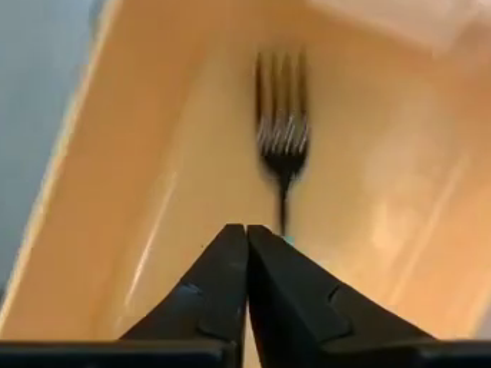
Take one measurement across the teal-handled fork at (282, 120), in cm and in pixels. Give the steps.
Physical span ≈ 7.6 cm
Endpoints: (280, 50), (286, 224)
Apparent span = sqrt((286 - 280)^2 + (224 - 50)^2) = 174 px
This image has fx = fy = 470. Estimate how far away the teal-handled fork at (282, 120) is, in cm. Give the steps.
Distance from the camera = focal length * physical span / apparent span = 470 * 7.6 / 174 = 20.5 cm
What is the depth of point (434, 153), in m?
0.190
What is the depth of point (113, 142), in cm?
16.9
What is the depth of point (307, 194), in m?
0.202
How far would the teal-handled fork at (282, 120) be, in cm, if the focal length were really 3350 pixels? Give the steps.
Distance from the camera = focal length * physical span / apparent span = 3350 * 7.6 / 174 = 146.3 cm
